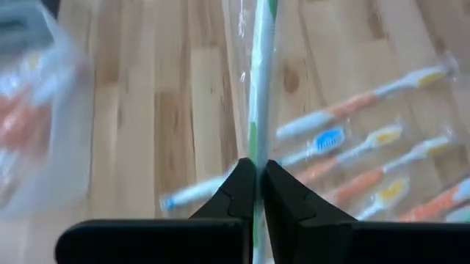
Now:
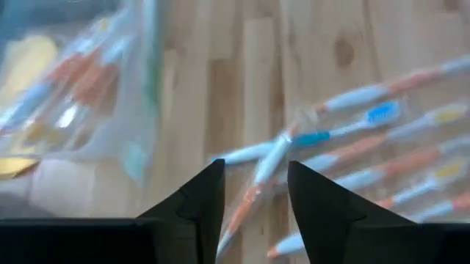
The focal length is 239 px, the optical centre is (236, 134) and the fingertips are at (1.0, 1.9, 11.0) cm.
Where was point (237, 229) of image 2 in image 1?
out of view
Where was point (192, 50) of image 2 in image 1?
[137, 83]
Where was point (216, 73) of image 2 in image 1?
[163, 107]
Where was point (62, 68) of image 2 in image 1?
out of view
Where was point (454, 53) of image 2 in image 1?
[386, 78]
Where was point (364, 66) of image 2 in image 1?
[309, 92]
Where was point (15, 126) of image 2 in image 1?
out of view
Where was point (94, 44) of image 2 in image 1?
[22, 84]
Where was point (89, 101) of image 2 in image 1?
[17, 148]
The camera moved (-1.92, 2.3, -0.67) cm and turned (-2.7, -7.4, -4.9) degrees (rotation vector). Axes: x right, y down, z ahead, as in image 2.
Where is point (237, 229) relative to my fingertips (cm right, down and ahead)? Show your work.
In image 1: out of view, so can't triangulate
Depth ≈ 23.0 cm
Right of the camera ≈ 0.0 cm
Down from the camera ≈ 9.3 cm
Offset = (right, down, depth) − fingertips = (0.0, 9.3, 23.0) − (1.0, 1.9, 11.0) = (-1.0, 7.4, 12.0) cm
Between the fingers? no
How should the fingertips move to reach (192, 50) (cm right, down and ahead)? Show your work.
In image 1: (137, 83)
Lens distortion: small
Without the rotation = (137, 83) rotated by (2.7, 7.4, 4.9) degrees = (176, 67)
Disparity in y = 67 − 50 = 17 px
Pixels from centre = 67 − 134 = -67 px
Depth = (focal length × move down − pixels from centre × move ahead) / disparity = (239 × 2.3 − (-67) × (-0.67)) / 17 = (549.7 − 44.89) / 17 = 504.81 / 17 = 29.7 cm
Right of the camera = (x − centre x) × depth / focal length = (192 − 236) × 29.7 / 239 = -5.5 cm
Down from the camera = (y − centre y) × depth / focal length = (50 − 134) × 29.7 / 239 = -10.4 cm
Offset = (right, down, depth) − fingertips = (-5.5, -10.4, 29.7) − (1.0, 1.9, 11.0) = (-6.5, -12.3, 18.7) cm
Between the fingers? no
